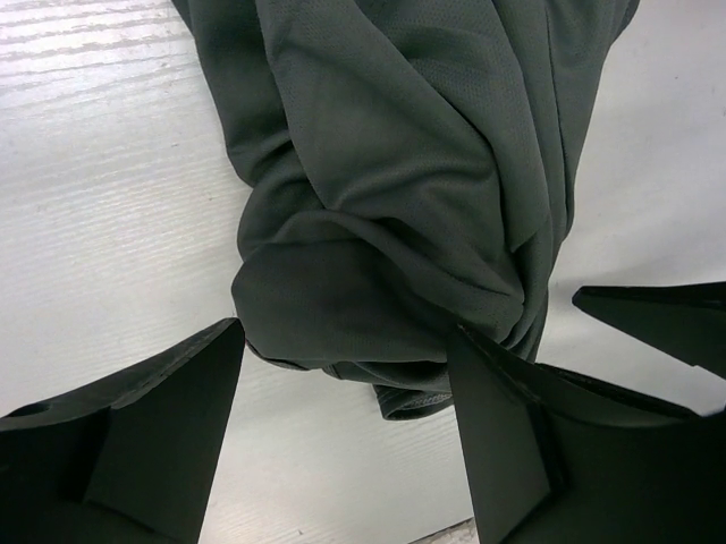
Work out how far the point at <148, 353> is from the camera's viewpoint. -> The camera is 0.207 m from the point at <148, 353>.
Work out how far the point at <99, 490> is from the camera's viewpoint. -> The camera is 0.070 m from the point at <99, 490>.
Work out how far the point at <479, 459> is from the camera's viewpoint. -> The camera is 0.108 m from the point at <479, 459>.
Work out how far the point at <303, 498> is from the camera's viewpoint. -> The camera is 0.252 m from the point at <303, 498>.
